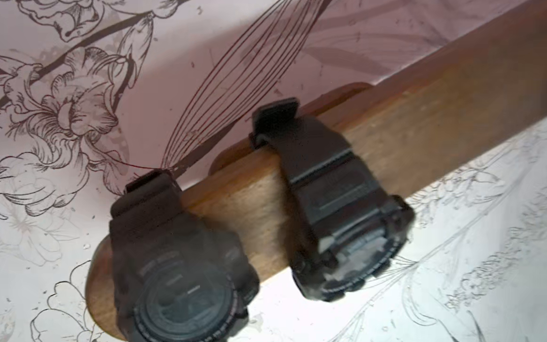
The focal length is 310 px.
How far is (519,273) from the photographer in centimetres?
27.8

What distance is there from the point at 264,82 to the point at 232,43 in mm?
30

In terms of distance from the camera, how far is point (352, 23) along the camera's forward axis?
0.731ft

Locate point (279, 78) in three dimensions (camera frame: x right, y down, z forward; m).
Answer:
(0.002, -0.057, 0.213)

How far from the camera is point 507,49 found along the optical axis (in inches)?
5.88

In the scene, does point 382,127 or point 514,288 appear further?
point 514,288

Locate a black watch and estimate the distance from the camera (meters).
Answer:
[183,283], 0.101 meters

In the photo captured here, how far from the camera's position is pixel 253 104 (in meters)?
0.210

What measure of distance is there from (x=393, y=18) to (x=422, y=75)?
107mm

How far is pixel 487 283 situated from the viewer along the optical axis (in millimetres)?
271

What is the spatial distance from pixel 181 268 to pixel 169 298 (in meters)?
0.010

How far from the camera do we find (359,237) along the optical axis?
11.5 cm

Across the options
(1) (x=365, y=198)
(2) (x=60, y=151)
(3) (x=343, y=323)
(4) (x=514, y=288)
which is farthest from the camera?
(4) (x=514, y=288)

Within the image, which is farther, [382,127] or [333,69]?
[333,69]

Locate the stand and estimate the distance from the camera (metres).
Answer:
[432,123], 0.145 metres

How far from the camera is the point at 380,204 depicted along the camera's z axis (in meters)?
0.119

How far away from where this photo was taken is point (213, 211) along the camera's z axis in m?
0.122

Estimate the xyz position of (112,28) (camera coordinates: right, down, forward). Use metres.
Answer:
(-0.097, -0.080, 0.184)

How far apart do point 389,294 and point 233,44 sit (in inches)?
8.07
